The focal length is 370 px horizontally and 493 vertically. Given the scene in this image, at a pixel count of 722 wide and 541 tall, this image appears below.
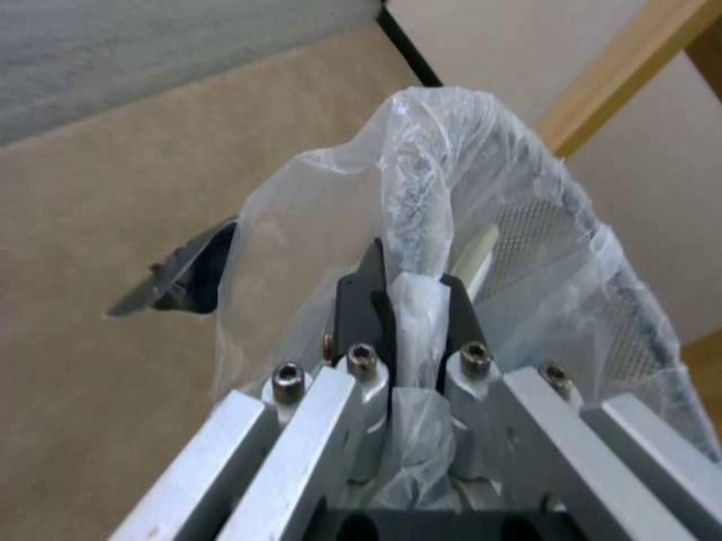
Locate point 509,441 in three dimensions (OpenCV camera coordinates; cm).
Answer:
(3.4, 2.9, 8.3)

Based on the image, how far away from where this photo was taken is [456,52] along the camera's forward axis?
118.8 cm

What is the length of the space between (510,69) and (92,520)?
1.274 m

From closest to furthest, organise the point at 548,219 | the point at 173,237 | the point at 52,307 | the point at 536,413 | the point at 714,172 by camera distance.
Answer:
the point at 536,413
the point at 548,219
the point at 52,307
the point at 173,237
the point at 714,172

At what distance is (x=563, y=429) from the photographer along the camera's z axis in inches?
2.79

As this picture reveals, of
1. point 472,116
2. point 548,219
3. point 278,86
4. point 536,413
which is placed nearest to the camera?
point 536,413

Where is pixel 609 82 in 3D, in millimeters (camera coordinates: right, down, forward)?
(425, -247, 613)

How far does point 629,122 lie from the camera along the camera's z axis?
3.508 ft

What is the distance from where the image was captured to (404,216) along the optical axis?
0.122 m

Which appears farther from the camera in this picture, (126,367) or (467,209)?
(126,367)

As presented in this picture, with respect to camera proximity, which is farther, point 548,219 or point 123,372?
point 123,372

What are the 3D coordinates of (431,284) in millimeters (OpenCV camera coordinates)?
(22, 2, 114)

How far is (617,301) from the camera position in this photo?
19.3cm

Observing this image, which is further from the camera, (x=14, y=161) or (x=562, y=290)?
(x=14, y=161)

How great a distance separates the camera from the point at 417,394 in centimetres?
9.7

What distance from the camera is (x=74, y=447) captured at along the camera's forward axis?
357 mm

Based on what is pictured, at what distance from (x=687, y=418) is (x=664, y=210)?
4.029 feet

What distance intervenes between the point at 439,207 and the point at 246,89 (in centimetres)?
70.3

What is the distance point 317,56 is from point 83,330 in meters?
0.736

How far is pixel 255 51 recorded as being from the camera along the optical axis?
795 mm

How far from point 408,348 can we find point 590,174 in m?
1.307

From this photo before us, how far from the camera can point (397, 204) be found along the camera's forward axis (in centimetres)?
12.3

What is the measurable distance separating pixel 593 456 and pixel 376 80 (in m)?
1.106
